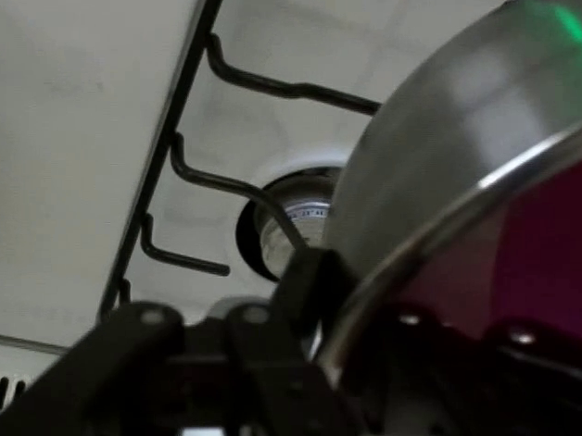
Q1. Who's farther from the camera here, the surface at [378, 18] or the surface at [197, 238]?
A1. surface at [197, 238]

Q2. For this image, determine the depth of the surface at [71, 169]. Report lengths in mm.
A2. 353

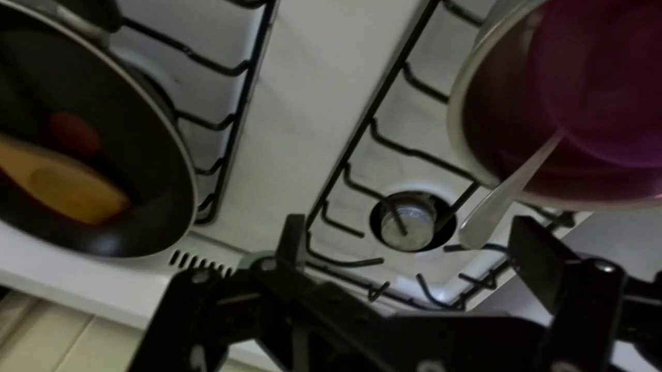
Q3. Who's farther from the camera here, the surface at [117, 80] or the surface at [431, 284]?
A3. surface at [431, 284]

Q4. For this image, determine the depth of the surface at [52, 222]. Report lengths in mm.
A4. 402

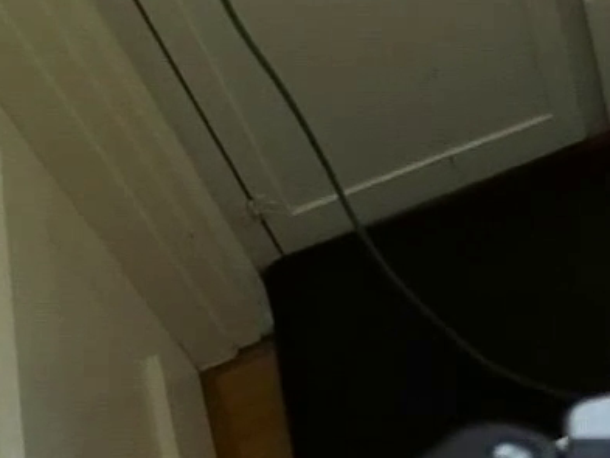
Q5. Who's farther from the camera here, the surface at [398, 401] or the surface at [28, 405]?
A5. surface at [398, 401]

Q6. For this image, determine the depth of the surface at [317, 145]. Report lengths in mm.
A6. 1565

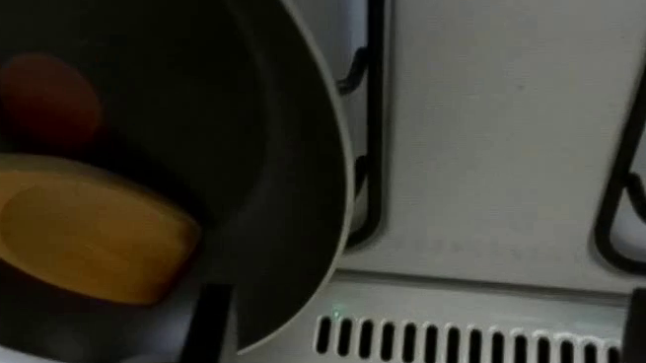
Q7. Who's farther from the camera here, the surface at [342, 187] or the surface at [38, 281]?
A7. surface at [38, 281]

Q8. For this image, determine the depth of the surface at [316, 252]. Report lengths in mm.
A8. 291

